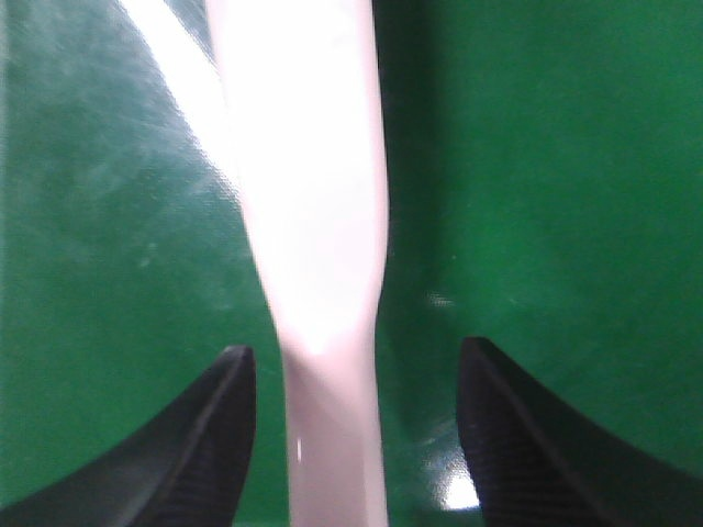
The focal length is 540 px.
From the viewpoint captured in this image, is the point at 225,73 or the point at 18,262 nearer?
the point at 225,73

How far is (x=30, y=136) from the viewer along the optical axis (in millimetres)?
194

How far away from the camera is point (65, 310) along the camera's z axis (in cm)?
20.8

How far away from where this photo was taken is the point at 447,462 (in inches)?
7.99

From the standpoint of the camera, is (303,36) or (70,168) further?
(70,168)

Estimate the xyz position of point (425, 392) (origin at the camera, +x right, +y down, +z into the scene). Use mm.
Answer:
(27, 55, 201)

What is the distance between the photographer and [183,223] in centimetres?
19.4

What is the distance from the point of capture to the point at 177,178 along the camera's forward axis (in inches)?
7.49

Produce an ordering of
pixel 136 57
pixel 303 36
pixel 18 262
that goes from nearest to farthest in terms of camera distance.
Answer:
pixel 303 36 < pixel 136 57 < pixel 18 262

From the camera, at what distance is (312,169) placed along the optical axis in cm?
13.2

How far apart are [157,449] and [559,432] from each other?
57mm

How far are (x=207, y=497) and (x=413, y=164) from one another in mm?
130

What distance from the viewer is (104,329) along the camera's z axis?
0.208 metres

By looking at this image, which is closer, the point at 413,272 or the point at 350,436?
the point at 350,436

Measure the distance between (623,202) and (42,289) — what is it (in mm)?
212

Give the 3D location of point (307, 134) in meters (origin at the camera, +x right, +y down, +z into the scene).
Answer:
(-0.011, -0.027, 0.131)

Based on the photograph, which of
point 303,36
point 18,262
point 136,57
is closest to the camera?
point 303,36

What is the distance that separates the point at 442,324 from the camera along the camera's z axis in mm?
195

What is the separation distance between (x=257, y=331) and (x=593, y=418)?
12.6cm

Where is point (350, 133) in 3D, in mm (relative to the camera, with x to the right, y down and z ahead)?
(0, -27, 131)

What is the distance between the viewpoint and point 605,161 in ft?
0.604

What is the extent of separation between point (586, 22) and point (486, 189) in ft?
0.204

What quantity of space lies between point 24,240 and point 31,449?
85 millimetres
